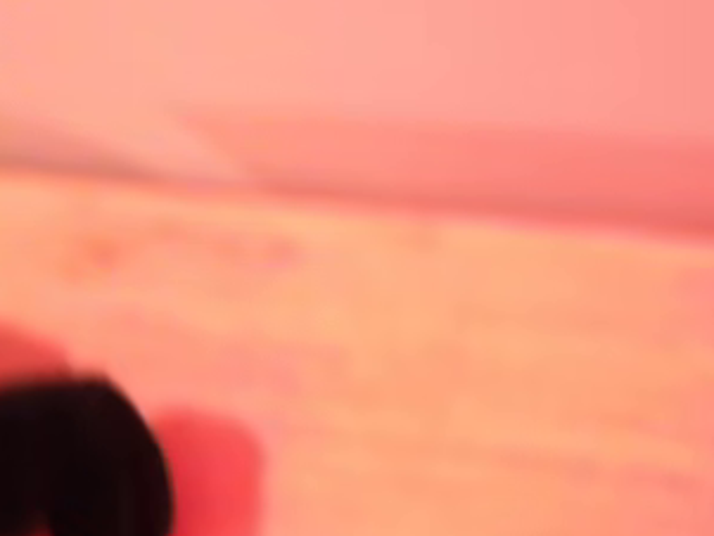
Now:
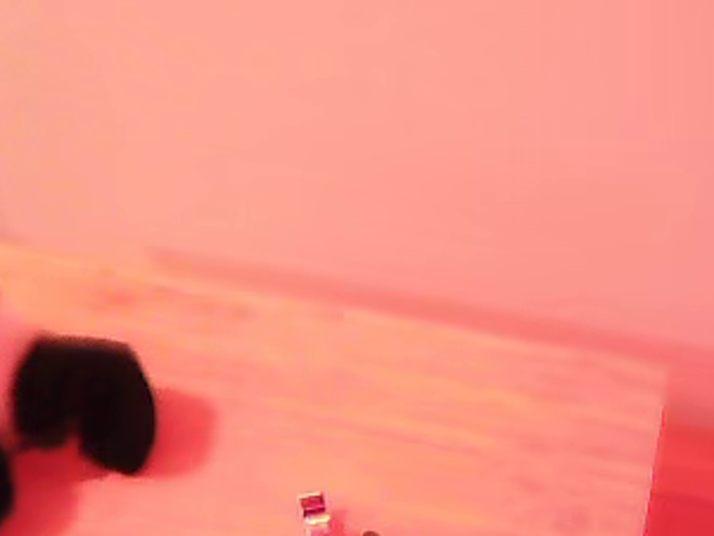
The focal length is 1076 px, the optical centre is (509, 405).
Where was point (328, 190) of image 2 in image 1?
[396, 3]
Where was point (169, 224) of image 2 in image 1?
[187, 78]
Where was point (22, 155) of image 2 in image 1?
out of view
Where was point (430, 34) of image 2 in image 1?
out of view
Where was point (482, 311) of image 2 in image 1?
[648, 151]
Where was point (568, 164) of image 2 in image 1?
out of view
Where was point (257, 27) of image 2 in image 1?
out of view
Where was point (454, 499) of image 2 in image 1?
out of view
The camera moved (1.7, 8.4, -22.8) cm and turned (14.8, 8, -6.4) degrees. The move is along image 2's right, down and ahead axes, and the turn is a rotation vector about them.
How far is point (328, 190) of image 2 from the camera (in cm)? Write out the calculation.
Match in image 1: (396, 3)
Lens distortion: small
Corrected for the turn = (396, 3) rotated by (-14.8, -8, 6.4) degrees = (281, 275)
Shift in y = 275 − 190 = 85 px
Pixels from centre = 275 − 405 = -130 px
Depth = (focal length × move down − pixels from centre × move ahead) / shift = (1076 × 8.4 − (-130) × (-22.8)) / 85 = (9038.4 − 2964) / 85 = 6074.4 / 85 = 71.5 cm
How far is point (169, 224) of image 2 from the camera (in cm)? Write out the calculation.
Match in image 1: (187, 78)
Lens distortion: small
Corrected for the turn = (187, 78) rotated by (-14.8, -8, 6.4) degrees = (59, 315)
Shift in x = 59 − 169 = -110 px
Pixels from centre = 59 − 509 = -450 px
Depth = (focal length × move right − pixels from centre × move ahead) / shift = (1076 × 1.7 − (-450) × (-22.8)) / (-110) = (1829.2 − 10260) / (-110) = -8430.8 / (-110) = 76.6 cm
